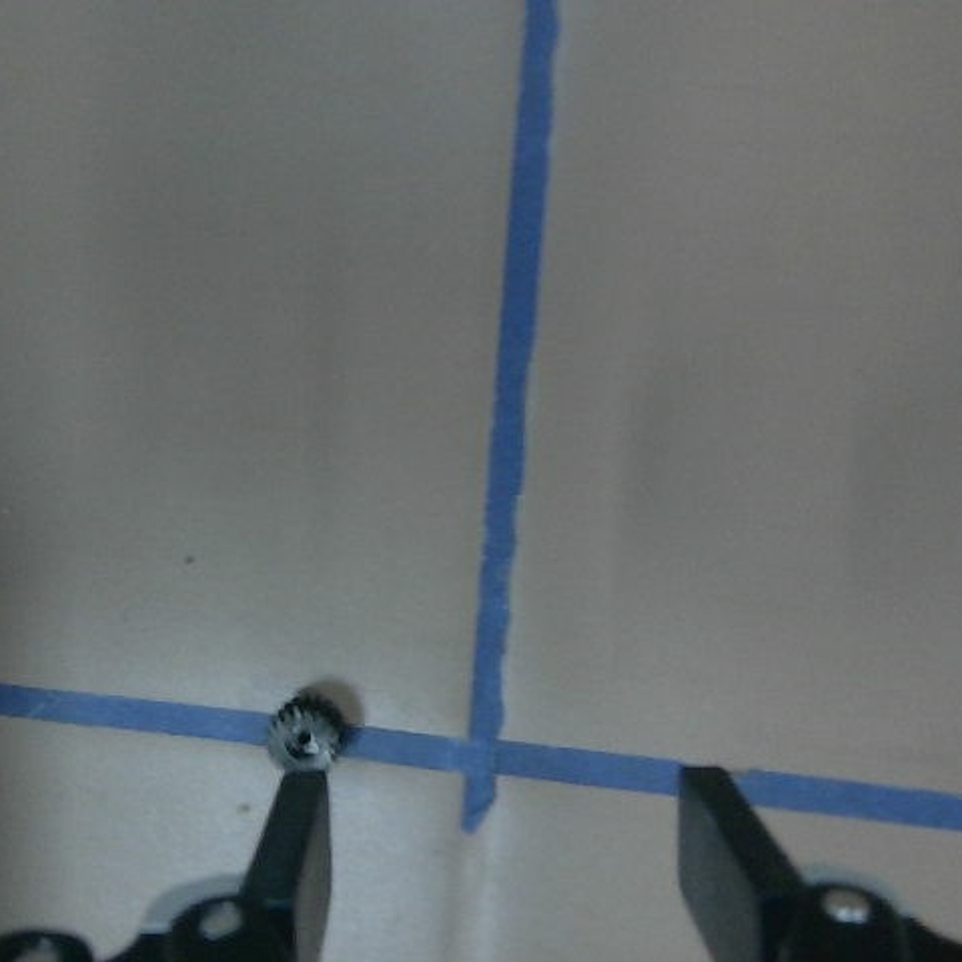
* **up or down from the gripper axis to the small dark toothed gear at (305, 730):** Down
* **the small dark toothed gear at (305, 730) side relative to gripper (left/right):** Left
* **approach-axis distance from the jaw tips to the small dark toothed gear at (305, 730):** 4.3in
